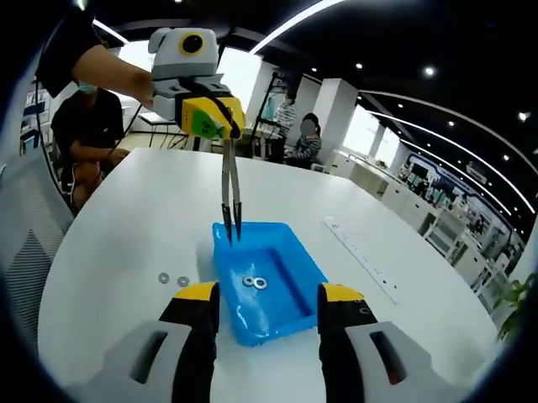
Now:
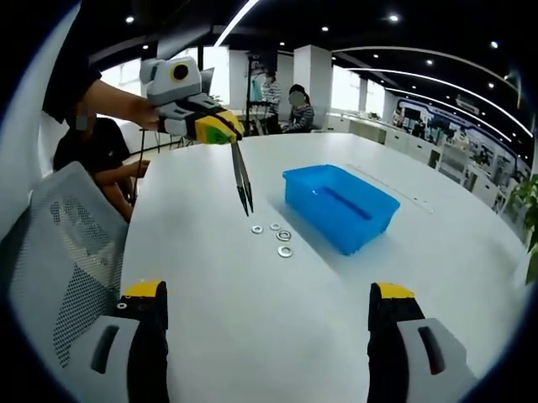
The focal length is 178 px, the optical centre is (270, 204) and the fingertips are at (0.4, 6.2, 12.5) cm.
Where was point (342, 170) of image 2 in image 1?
[294, 235]
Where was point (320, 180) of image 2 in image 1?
[269, 239]
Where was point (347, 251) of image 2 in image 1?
[245, 343]
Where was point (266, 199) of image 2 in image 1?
[195, 246]
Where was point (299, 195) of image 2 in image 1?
[222, 258]
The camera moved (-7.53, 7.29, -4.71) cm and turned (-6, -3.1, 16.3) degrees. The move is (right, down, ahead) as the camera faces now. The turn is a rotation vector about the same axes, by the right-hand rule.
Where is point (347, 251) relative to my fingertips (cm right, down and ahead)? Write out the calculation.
In image 1: (245, 343)
Lens distortion: too large to triangulate
Depth by eye ≈ 20.1 cm
Right of the camera ≈ 9.6 cm
Down from the camera ≈ 5.8 cm
From the fingertips = (right, down, depth) − fingertips = (9.6, 5.8, 20.1) − (0.4, 6.2, 12.5) = (9.2, -0.4, 7.6) cm
If I closed now, would that point be between the fingertips? no
